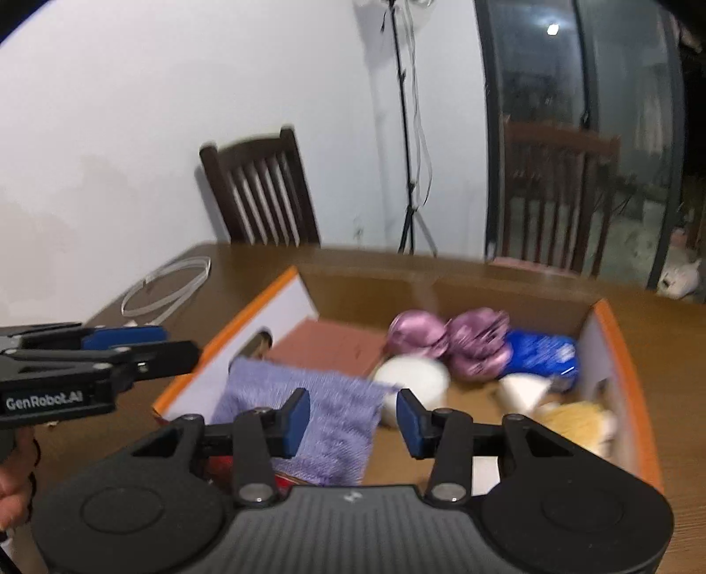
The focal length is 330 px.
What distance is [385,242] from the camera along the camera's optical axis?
193.6 centimetres

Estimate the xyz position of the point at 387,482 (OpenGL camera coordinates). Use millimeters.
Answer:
(24, -118, -215)

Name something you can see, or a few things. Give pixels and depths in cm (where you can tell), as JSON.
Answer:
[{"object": "cardboard box", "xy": [618, 367], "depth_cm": 18.4}, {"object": "lavender knitted cloth", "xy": [313, 426]}]

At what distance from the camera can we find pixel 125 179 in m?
0.51

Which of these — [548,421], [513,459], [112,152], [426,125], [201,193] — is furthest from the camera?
[426,125]

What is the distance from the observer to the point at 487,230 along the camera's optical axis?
172.8 centimetres

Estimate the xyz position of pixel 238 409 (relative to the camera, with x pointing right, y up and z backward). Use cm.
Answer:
(-8.7, -6.8, -22.9)

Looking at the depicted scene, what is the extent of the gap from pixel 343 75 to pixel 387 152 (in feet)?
1.75

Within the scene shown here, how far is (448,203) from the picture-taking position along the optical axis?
5.494ft

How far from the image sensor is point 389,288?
33.4 cm

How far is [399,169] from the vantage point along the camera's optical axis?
1670 millimetres

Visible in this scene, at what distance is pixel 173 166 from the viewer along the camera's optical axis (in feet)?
2.02

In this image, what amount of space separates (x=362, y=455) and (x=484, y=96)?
174.1 centimetres

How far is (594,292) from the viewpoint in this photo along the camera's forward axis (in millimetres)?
375

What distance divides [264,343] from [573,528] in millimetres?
301

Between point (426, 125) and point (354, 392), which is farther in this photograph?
point (426, 125)

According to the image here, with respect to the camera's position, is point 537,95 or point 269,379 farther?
point 537,95

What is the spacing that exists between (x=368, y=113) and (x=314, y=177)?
65.4cm
